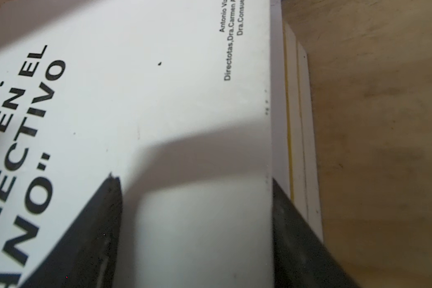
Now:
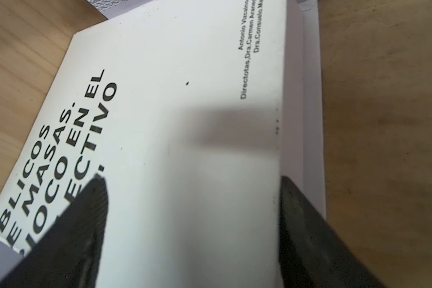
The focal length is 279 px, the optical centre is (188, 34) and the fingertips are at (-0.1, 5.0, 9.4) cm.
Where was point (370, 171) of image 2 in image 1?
[360, 144]
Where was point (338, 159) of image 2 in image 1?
[328, 137]
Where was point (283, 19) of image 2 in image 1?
[267, 4]
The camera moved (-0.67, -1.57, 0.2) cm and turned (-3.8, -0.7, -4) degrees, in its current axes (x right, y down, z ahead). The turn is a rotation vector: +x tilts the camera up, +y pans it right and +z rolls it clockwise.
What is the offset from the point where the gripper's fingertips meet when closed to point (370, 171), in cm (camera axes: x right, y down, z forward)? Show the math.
In image 1: (360, 144)
Lens distortion: small
Without the rotation = (360, 144) rotated by (3.8, 0.7, 4) degrees = (353, 135)
Disparity in y = 135 - 171 = -36 px
Pixels from centre = 135 - 34 = 101 px
Depth = (focal length * move down - pixels from centre * move ahead) / disparity = (279 * (-1.57) - 101 * 0.2) / (-36) = (-438.03 - 20.2) / (-36) = -458.23 / (-36) = 12.7 cm
Right of the camera ≈ 8.3 cm
Down from the camera ≈ 5.9 cm
Offset = (right, down, depth) - fingertips = (8.3, 5.9, 12.7) - (-0.1, 5.0, 9.4) = (8.4, 0.9, 3.3) cm
Is that point where the fingertips would close? no
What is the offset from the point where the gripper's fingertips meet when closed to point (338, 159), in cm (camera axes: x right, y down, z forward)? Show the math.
In image 1: (328, 137)
Lens distortion: small
Without the rotation = (328, 137) rotated by (3.8, 0.7, 4) degrees = (322, 126)
Disparity in y = 126 - 159 = -33 px
Pixels from centre = 126 - 34 = 92 px
Depth = (focal length * move down - pixels from centre * move ahead) / disparity = (279 * (-1.57) - 92 * 0.2) / (-33) = (-438.03 - 18.4) / (-33) = -456.43 / (-33) = 13.8 cm
Right of the camera ≈ 7.4 cm
Down from the camera ≈ 5.8 cm
Offset = (right, down, depth) - fingertips = (7.4, 5.8, 13.8) - (-0.1, 5.0, 9.4) = (7.5, 0.8, 4.4) cm
Is that point where the fingertips would close? no
